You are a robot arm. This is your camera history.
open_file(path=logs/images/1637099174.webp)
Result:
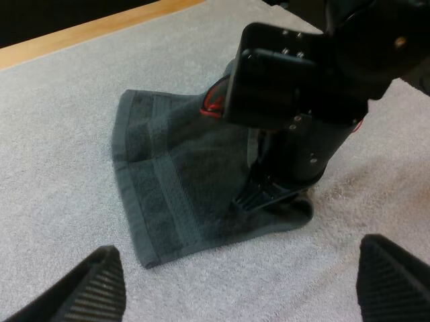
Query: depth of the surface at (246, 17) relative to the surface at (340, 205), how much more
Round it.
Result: 24 centimeters
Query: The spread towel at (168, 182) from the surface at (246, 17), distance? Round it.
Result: 39 centimeters
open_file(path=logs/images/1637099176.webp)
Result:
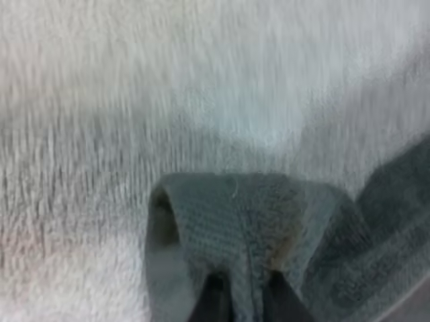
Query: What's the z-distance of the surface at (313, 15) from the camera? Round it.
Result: 17 centimeters
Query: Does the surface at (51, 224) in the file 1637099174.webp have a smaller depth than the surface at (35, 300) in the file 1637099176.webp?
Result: No
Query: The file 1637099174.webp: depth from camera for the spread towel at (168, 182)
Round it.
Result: 48 centimeters
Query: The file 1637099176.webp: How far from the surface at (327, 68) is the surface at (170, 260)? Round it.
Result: 11 centimeters
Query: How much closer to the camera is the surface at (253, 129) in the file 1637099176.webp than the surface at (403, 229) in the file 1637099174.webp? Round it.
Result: 30 centimeters
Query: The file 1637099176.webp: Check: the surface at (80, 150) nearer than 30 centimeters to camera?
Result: Yes
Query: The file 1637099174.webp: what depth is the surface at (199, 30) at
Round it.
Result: 68 centimeters
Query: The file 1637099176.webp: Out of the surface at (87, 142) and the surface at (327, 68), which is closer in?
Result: The surface at (87, 142)
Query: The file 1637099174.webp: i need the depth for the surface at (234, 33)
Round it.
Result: 69 centimeters
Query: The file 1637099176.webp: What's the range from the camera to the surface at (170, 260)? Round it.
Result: 14 centimeters
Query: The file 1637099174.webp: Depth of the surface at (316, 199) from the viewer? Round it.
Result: 48 centimeters
